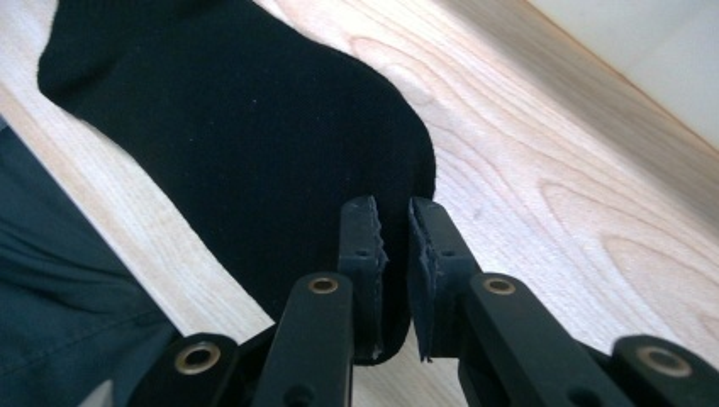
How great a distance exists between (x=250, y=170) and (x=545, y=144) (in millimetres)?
111

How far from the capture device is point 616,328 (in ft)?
0.413

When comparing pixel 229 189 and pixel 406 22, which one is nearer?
pixel 229 189

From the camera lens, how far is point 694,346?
0.402ft

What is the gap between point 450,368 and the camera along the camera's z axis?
128 mm

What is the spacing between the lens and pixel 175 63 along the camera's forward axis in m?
0.142

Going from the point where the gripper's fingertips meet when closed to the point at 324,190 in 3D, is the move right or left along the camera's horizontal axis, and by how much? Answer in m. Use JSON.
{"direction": "left", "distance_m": 0.019}

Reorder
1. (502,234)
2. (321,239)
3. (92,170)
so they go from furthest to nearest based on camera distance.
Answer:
1. (92,170)
2. (502,234)
3. (321,239)

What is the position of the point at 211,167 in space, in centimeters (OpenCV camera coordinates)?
(-5.3, -1.3, 13.2)

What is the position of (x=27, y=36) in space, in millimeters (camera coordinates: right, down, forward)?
(-156, -79, 174)

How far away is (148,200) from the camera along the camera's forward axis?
5.92 inches

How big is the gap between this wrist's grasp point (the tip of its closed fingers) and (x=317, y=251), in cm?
2.3

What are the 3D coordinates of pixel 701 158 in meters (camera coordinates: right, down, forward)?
(0.126, -0.016, 0.135)

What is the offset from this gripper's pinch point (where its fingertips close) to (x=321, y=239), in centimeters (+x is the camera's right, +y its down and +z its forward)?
(-2.0, 0.5, 0.1)

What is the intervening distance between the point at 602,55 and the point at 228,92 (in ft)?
0.469

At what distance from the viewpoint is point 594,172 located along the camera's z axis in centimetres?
13.7

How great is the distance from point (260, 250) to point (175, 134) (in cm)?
5.7

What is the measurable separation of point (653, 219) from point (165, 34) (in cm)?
19.9

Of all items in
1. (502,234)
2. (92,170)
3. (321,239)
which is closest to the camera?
(321,239)

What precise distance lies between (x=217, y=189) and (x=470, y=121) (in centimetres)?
9.9

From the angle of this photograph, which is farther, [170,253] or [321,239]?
[170,253]

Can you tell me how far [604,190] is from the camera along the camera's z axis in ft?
0.444

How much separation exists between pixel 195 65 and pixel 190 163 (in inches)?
1.52

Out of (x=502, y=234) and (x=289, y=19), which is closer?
(x=502, y=234)

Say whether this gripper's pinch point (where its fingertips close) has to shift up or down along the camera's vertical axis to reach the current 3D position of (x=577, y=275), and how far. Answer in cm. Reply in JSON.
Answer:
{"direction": "down", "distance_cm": 1.9}

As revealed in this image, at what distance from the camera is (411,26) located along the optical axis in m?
0.157

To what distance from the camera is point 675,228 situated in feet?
0.429
